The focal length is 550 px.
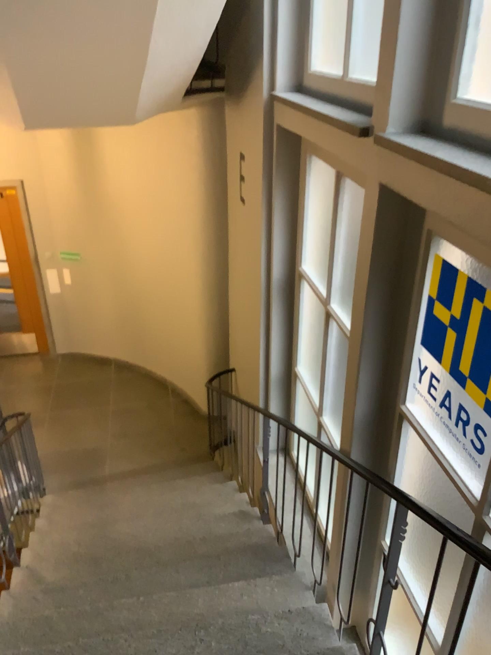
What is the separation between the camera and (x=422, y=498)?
2512mm

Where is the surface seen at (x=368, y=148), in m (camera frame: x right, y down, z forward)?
(0.49, -0.68, 2.18)

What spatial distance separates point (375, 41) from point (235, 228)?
7.59ft

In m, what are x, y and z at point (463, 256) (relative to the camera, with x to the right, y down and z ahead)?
(0.75, -0.22, 1.88)

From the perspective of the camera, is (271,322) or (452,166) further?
(271,322)

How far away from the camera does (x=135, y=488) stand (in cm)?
482

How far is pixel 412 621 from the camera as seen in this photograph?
2.44m

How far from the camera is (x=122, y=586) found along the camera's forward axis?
302cm

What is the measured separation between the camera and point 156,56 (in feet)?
10.2

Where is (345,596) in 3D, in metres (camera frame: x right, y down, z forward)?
(0.56, 1.53, 3.05)

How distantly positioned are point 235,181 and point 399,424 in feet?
8.60

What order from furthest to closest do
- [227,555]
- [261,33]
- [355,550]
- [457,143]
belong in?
1. [261,33]
2. [227,555]
3. [355,550]
4. [457,143]

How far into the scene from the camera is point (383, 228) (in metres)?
2.19

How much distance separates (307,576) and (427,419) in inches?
56.6

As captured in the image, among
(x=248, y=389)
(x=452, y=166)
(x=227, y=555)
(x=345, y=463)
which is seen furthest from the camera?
(x=248, y=389)

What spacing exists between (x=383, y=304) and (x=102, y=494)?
3405mm

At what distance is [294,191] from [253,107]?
2.27ft

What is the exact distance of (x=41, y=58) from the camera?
2.92m

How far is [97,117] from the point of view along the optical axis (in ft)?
12.7

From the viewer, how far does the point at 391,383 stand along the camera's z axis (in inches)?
96.7

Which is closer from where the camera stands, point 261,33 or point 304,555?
point 304,555

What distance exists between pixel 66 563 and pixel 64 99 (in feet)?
9.51
